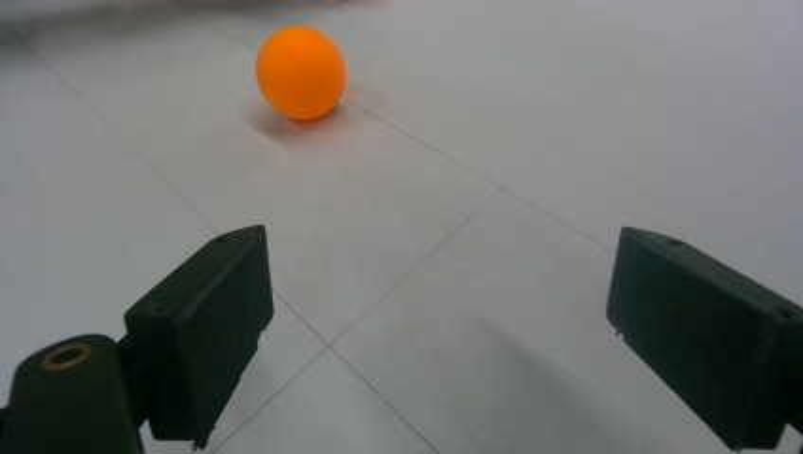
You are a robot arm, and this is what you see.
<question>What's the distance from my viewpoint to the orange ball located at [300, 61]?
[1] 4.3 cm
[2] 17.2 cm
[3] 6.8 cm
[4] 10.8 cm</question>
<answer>[2] 17.2 cm</answer>
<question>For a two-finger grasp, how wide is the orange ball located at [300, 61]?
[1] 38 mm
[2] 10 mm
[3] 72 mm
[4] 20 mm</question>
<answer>[1] 38 mm</answer>
